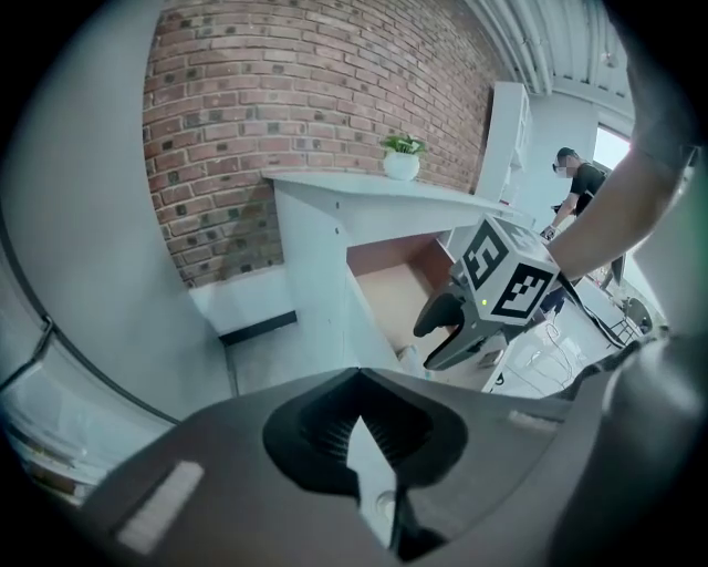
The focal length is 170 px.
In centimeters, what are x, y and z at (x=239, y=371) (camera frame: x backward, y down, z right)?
(-62.2, 39.6, -53.1)

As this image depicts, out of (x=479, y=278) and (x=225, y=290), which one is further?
(x=225, y=290)

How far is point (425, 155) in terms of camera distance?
0.81 m

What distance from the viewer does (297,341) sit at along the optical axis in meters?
0.80

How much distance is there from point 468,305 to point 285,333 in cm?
85.7

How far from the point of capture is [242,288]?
25.47 inches

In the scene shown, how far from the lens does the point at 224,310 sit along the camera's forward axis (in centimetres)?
63.5

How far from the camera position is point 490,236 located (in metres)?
0.12

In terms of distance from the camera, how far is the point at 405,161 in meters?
0.22

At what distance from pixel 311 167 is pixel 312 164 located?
14 millimetres

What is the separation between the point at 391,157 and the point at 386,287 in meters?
0.27

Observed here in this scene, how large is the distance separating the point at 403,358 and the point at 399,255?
0.813 feet

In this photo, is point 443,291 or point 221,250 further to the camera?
point 221,250

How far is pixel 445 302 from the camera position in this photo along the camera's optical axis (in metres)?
0.23

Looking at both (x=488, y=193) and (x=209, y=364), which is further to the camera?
(x=488, y=193)

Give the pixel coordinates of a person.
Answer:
(576,184)

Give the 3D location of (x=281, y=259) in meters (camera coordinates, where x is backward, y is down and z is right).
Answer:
(-0.720, -0.117, -0.337)

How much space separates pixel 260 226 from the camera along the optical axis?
0.59 metres
